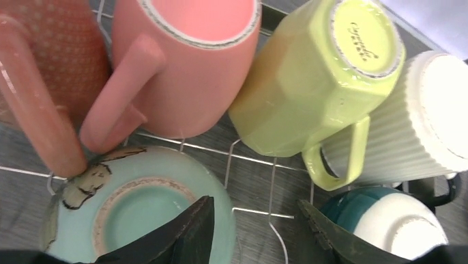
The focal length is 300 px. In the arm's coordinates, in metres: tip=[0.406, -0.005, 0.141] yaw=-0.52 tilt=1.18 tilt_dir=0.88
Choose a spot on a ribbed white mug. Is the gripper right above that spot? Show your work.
Ribbed white mug: at (432, 122)
Going straight down, the gripper lands at: (202, 221)
Gap right in the image ~ 0.109 m
Gap up in the image ~ 0.052 m
Image right, in the arm's axes = (cos(yaw), sin(yaw)) = (cos(-0.52), sin(-0.52)) = (0.868, -0.497)
Image up, in the arm's axes = (-sin(yaw), cos(yaw)) = (0.497, 0.868)
Move = gap right * image right + gap up * image up = 0.109 * (0.868, -0.497) + 0.052 * (0.497, 0.868) = (0.120, -0.009) m
Goal = tip + move = (0.406, -0.005) + (0.120, -0.009) = (0.526, -0.014) m
Distance to move = sqrt(0.120**2 + (-0.009)**2) = 0.120 m
Lined up (within 0.02 m)? 0.120 >= 0.02, so no
